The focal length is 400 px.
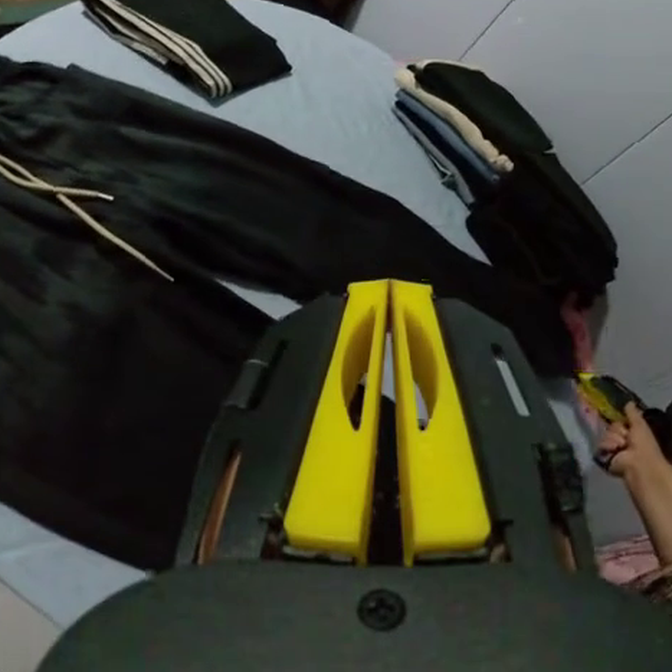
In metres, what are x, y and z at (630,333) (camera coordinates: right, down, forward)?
(0.878, 0.008, 1.009)

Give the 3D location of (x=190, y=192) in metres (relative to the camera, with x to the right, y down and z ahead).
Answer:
(-0.203, -0.192, 0.517)

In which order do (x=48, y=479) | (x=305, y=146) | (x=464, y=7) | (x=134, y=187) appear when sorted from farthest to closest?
1. (x=464, y=7)
2. (x=305, y=146)
3. (x=134, y=187)
4. (x=48, y=479)

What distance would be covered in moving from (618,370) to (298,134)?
3.721 ft

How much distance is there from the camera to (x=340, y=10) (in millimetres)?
1411

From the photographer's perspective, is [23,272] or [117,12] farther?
[117,12]

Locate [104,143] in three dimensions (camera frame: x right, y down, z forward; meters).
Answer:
(-0.325, -0.252, 0.469)

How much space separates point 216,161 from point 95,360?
0.337 meters

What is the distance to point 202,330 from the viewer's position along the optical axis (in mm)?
450

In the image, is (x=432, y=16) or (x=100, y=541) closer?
(x=100, y=541)

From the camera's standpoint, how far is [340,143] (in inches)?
29.11

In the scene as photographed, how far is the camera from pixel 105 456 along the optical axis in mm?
362

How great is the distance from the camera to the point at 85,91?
0.466m

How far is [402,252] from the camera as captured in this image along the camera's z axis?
664 mm

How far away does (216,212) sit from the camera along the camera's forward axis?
0.518m

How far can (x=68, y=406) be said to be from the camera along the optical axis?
36.0 centimetres

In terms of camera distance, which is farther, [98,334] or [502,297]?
[502,297]

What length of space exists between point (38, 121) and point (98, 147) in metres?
0.098

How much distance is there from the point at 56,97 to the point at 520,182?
828 millimetres

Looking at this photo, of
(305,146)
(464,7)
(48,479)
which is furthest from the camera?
(464,7)

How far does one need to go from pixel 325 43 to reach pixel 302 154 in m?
0.484

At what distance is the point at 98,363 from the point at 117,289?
8.5 centimetres

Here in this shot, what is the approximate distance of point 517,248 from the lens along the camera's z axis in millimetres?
751
